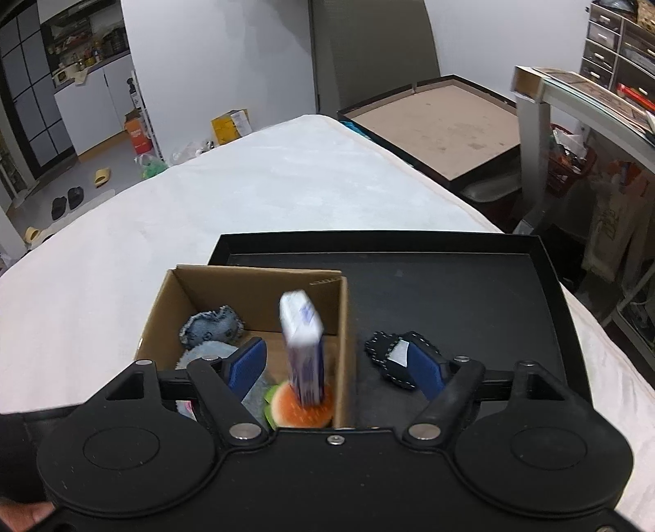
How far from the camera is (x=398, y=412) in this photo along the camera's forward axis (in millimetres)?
252

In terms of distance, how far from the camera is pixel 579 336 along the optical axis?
0.270 metres

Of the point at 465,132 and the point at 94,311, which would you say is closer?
the point at 94,311

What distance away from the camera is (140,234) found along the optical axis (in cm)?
43.9

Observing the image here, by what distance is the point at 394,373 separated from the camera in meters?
0.263

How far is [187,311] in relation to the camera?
0.253m

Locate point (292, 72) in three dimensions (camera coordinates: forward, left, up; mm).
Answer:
(1377, 234, 1066)

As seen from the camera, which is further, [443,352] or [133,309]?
[133,309]

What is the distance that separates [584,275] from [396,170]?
0.529m

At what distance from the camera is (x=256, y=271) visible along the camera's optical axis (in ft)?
0.766

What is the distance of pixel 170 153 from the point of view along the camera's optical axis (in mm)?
1292

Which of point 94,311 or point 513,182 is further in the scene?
point 513,182

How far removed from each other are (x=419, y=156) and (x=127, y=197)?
60.2cm

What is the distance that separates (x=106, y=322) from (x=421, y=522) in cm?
44.2

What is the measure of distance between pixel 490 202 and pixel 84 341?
2.255ft

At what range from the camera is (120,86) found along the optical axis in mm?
1638

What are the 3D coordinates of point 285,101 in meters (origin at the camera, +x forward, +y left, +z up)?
(1.464, 0.277, 0.923)
